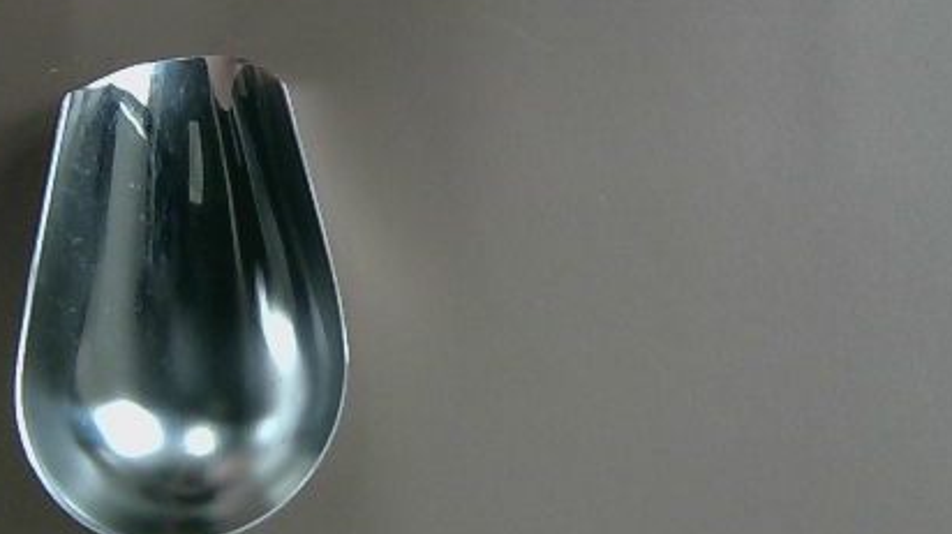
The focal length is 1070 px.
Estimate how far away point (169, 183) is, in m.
0.333
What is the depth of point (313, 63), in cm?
35.2
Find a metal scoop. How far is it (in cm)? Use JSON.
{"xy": [186, 334], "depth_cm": 32.6}
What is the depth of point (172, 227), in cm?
33.1
